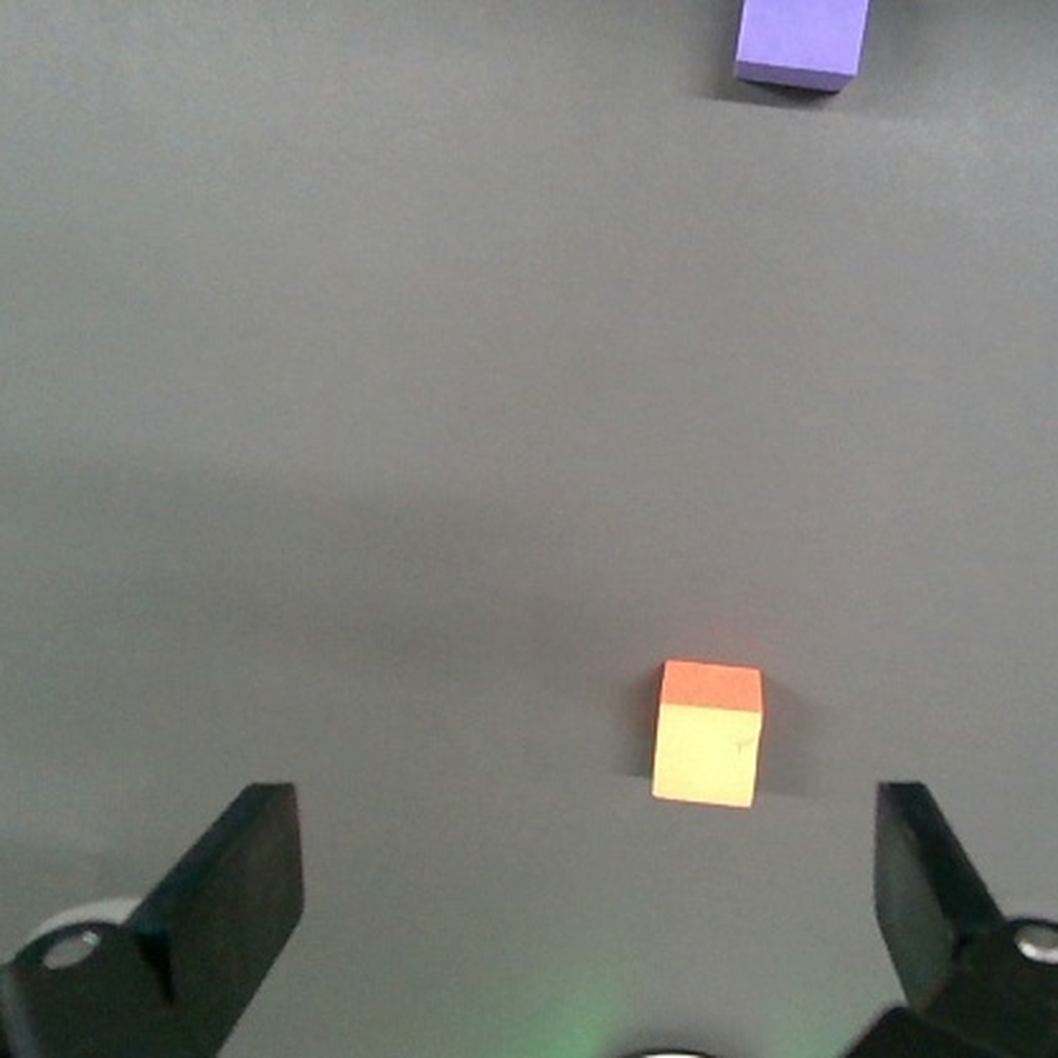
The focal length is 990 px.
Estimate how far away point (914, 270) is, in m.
0.567
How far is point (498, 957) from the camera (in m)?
0.693
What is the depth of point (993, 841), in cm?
64.0
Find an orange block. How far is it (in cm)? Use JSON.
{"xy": [709, 734], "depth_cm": 57.8}
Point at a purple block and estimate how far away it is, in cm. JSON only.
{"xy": [803, 11], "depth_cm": 49.8}
